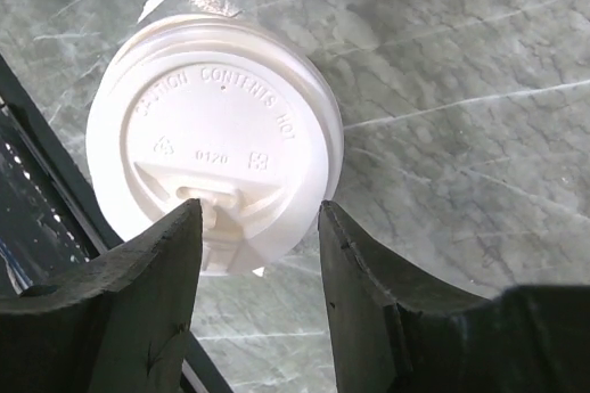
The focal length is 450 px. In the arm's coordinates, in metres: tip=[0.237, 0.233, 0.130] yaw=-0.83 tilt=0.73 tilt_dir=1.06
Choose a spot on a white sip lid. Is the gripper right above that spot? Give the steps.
White sip lid: at (210, 112)
Where the gripper would land: (260, 208)
Gap right in the image ≈ -0.015 m
Gap up in the image ≈ 0.033 m
Image right, in the arm's axes = (cos(yaw), sin(yaw)) = (cos(-0.83), sin(-0.83)) = (0.675, -0.738)
Image up, in the arm's axes = (-sin(yaw), cos(yaw)) = (0.738, 0.675)
Move = gap right × image right + gap up × image up = -0.015 × (0.675, -0.738) + 0.033 × (0.738, 0.675) = (0.014, 0.033) m
Goal = tip + move = (0.237, 0.233) + (0.014, 0.033) = (0.251, 0.266) m
Distance to move = √(0.014² + 0.033²) = 0.036 m
Lined up (within 0.02 m)? 0.036 ≥ 0.02, so no
